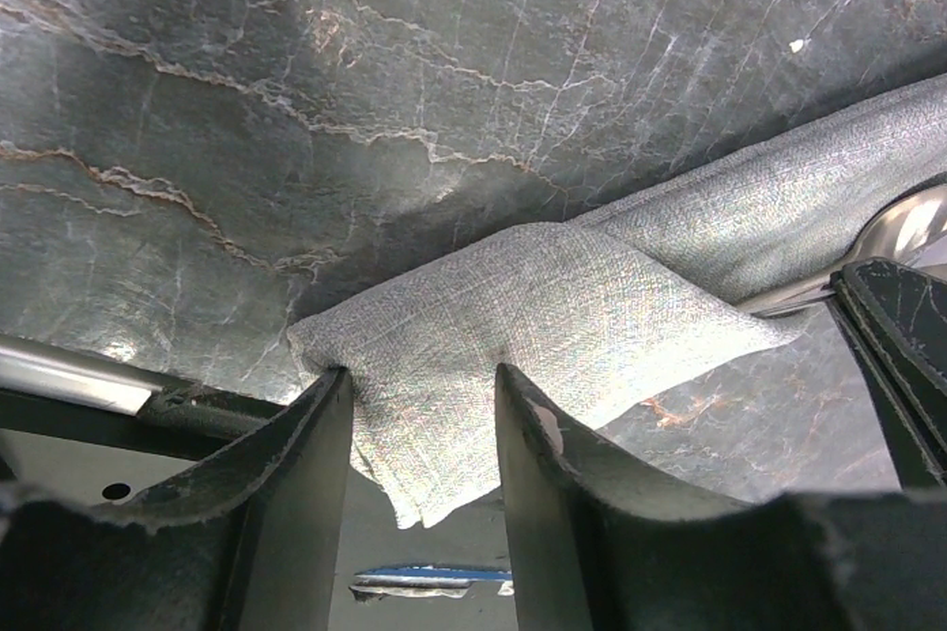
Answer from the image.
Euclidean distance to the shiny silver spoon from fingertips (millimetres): 193
